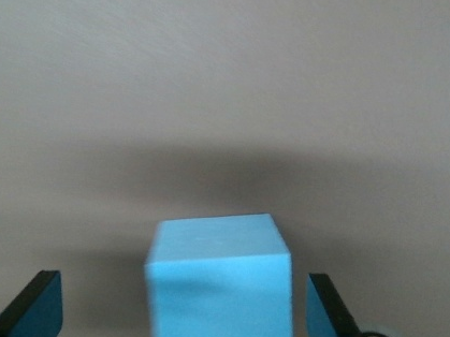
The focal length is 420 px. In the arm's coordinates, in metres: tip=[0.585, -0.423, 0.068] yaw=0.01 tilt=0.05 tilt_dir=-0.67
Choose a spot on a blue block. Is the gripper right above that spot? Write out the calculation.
Blue block: pixel (219, 292)
Spot straight below the gripper: (185, 281)
Offset right in the image ≈ 0.013 m
Offset up in the image ≈ -0.004 m
Image right, in the arm's axes = (cos(yaw), sin(yaw)) = (cos(0.01), sin(0.01)) = (1.000, 0.010)
Image up, in the arm's axes = (-sin(yaw), cos(yaw)) = (-0.010, 1.000)
Move = offset right · image right + offset up · image up = 0.013 · (1.000, 0.010) + (-0.004) · (-0.010, 1.000) = (0.013, -0.004) m
Goal = tip + move = (0.585, -0.423) + (0.013, -0.004) = (0.598, -0.427) m
Length of the move = √(0.013² + (-0.004)²) = 0.014 m
Lined up (within 0.02 m)? 0.014 < 0.02, so yes
